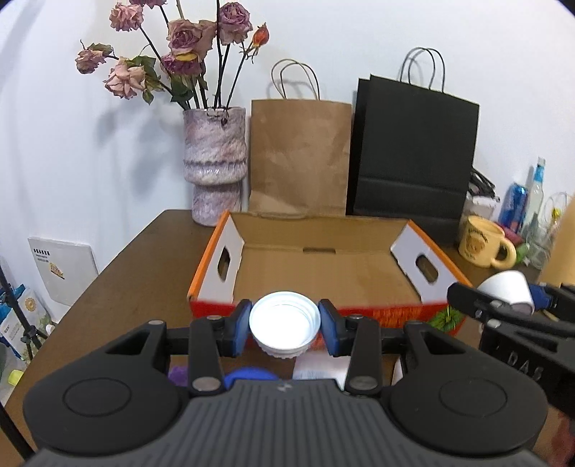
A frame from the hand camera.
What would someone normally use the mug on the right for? Drinking hot drinks
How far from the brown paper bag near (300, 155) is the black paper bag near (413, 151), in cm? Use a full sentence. Between the black paper bag near (413, 151) and the brown paper bag near (300, 155), the distance is 22.7 centimeters.
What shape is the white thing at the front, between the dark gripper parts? Round
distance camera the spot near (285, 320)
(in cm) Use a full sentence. The range from the camera to the spot near (285, 320) is 13.7 centimeters.
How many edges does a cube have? A cube has twelve edges.
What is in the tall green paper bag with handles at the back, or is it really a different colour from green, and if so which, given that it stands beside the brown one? Black
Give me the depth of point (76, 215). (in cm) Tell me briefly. Point (76, 215) sits 68.3 centimeters from the camera.
